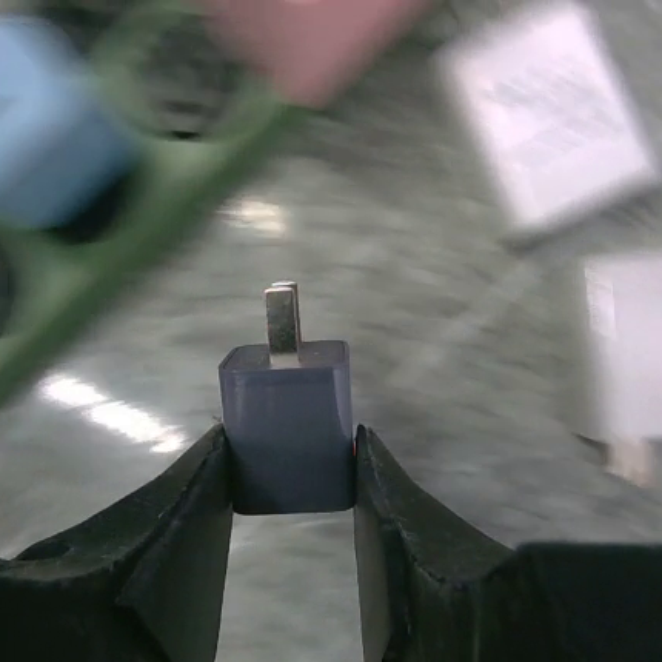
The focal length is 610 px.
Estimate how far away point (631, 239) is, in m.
0.20
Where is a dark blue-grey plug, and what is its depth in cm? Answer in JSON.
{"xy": [287, 424], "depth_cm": 12.8}
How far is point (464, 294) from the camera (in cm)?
20.6
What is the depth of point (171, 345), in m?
0.21
